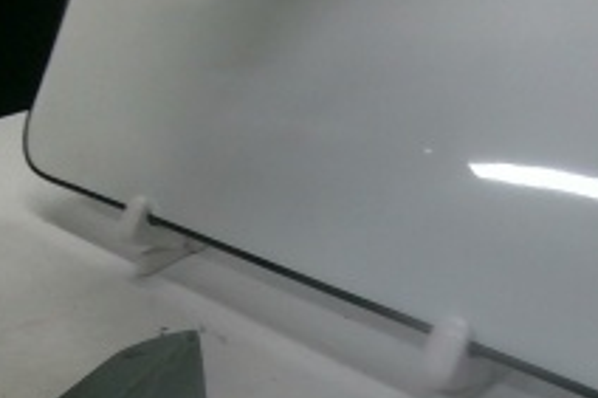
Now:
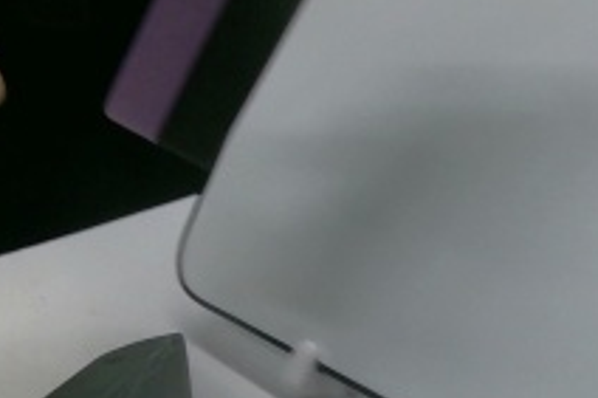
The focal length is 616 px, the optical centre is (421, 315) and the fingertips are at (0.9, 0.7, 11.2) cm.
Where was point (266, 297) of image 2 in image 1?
[112, 166]
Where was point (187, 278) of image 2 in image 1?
[32, 157]
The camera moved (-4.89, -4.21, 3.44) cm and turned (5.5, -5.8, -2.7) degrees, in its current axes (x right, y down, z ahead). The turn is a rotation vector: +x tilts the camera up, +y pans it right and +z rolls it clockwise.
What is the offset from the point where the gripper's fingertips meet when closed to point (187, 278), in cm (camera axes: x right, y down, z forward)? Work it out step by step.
In image 1: (32, 157)
Lens distortion: small
Corrected for the turn = (32, 157) rotated by (-5.5, 5.8, 2.7) degrees = (127, 210)
Disparity in y = 210 − 278 = -68 px
Pixels from centre = 210 − 315 = -105 px
Depth = (focal length × move down − pixels from centre × move ahead) ÷ disparity = (616 × (-4.21) − (-105) × 3.44) ÷ (-68) = (-2593.36 − (-361.2)) ÷ (-68) = -2232.16 ÷ (-68) = 32.8 cm
Right of the camera = (x − centre x) × depth ÷ focal length = (187 − 421) × 32.8 ÷ 616 = -12.5 cm
Down from the camera = (y − centre y) × depth ÷ focal length = (278 − 315) × 32.8 ÷ 616 = -2.0 cm
Offset = (right, down, depth) − fingertips = (-12.5, -2.0, 32.8) − (0.9, 0.7, 11.2) = (-13.4, -2.7, 21.6) cm
Would the fingertips close on that exact spot? no
